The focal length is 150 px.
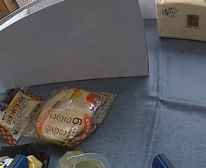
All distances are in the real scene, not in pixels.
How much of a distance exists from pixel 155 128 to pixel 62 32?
15.2cm

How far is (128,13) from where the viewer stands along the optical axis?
0.486 feet

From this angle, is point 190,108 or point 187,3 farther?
point 187,3

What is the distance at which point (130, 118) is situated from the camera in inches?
6.20

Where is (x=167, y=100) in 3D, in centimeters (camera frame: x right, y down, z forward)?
(7.5, 1.6, 16.3)

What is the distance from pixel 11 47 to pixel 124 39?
0.540 ft

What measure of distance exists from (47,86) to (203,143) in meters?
0.234

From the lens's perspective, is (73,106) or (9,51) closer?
(73,106)

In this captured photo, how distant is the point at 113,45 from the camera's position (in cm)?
17.9

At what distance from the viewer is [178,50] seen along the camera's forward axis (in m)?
0.231

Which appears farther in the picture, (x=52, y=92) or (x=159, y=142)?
(x=52, y=92)

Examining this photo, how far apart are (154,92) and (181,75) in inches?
2.04

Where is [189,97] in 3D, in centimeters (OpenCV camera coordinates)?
(10.3, 1.1, 15.8)

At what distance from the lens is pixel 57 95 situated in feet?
0.632

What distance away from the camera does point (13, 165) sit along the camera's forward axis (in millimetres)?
78

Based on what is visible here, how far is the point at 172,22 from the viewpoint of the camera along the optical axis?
240 mm

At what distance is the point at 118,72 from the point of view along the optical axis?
0.678ft
